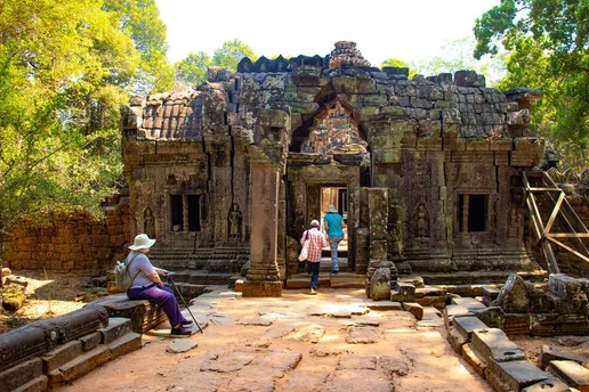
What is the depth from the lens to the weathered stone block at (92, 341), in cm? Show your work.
Edge pixels: (81, 346), (101, 336)
True span across the line of sight ≈ 23.6 cm
Span in the image = √((101 - 81)² + (346 - 336)²) = 22 px
Focal length ≈ 490 px
Depth = focal length × true span / span in the image = 490 × 23.6 / 22 = 525.6 cm
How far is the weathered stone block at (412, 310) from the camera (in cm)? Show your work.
Edge pixels: (403, 302), (422, 319)
True span across the line of sight ≈ 41.6 cm
Span in the image = √((422 - 403)² + (319 - 302)²) = 25 px
Depth = focal length × true span / span in the image = 490 × 41.6 / 25 = 815.4 cm
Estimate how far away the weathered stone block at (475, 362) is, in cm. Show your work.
Edge pixels: (461, 346), (485, 371)
True span across the line of sight ≈ 37.4 cm
Span in the image = √((485 - 461)² + (371 - 346)²) = 35 px
Depth = focal length × true span / span in the image = 490 × 37.4 / 35 = 523.6 cm
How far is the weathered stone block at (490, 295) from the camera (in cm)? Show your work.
Edge pixels: (489, 285), (489, 306)
True span across the line of sight ≈ 34.5 cm
Span in the image = 306 - 285 = 21 px
Depth = focal length × true span / span in the image = 490 × 34.5 / 21 = 805.0 cm
